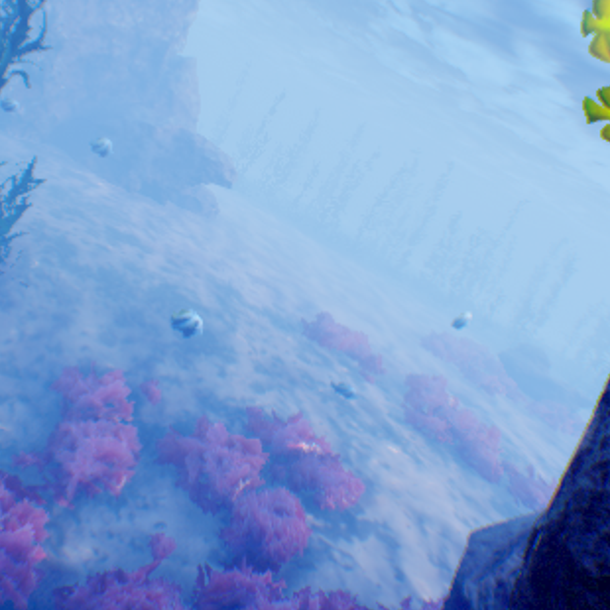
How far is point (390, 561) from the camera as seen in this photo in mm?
9898

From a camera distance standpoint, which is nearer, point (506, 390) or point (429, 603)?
point (429, 603)

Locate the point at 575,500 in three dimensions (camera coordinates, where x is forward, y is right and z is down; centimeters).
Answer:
(330, 126, 88)

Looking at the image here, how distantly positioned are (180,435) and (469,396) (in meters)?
13.9

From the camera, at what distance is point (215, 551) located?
9.17m

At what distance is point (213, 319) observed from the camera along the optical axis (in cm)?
1547

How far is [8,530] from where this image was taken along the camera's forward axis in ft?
25.6

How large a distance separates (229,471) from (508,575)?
5.44 meters

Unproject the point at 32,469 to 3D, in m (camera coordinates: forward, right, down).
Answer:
(9.40, -3.97, 2.28)

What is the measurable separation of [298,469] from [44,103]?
18168mm

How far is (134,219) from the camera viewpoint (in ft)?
65.9

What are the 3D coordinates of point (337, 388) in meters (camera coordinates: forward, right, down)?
(15.10, 0.68, 1.76)

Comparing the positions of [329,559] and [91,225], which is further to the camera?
[91,225]

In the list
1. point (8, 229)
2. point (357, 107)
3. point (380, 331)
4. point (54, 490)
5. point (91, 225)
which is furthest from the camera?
point (357, 107)

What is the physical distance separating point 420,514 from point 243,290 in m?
9.22

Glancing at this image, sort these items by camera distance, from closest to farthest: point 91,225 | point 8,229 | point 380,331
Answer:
point 8,229 < point 91,225 < point 380,331

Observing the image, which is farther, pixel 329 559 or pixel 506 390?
pixel 506 390

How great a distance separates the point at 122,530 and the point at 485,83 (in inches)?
1275

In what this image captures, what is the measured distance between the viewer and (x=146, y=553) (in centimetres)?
886

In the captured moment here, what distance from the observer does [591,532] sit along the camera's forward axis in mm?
3048

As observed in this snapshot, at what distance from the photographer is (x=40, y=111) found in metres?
22.5

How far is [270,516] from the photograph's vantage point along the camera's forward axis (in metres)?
9.30

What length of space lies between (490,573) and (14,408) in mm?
7642
